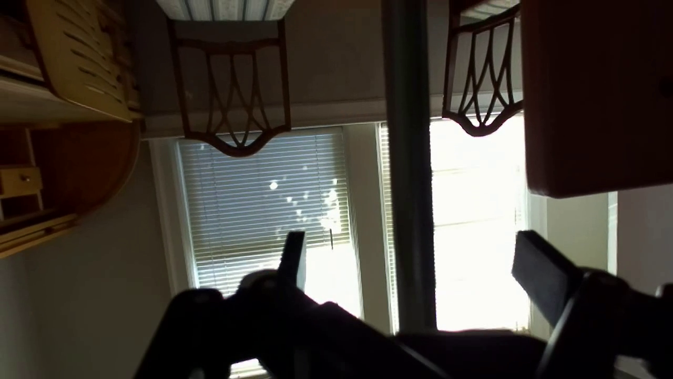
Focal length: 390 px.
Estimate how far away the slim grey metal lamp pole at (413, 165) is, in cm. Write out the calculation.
True span ≈ 1.4 cm
Endpoints: (390, 166), (429, 165)
Span in pixels = √((429 - 390)² + (166 - 165)²) = 39 px
Distance from the camera = focal length · true span / span in pixels = 390 · 1.4 / 39 = 14.0 cm
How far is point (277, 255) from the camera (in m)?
1.68
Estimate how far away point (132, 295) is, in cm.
161.0
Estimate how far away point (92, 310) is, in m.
1.59
